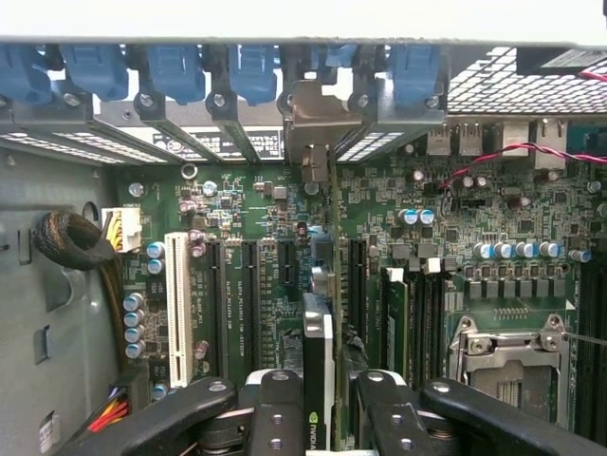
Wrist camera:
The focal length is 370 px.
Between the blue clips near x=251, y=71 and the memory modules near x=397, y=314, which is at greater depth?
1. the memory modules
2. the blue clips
1
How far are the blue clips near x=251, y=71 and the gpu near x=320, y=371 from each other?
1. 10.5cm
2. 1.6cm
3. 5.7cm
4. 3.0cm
1
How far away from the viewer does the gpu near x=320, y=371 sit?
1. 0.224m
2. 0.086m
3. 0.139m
3
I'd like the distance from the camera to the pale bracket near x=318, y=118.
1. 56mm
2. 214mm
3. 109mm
3
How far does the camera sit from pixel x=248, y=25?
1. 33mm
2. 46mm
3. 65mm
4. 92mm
3
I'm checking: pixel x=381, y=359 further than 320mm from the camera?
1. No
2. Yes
1
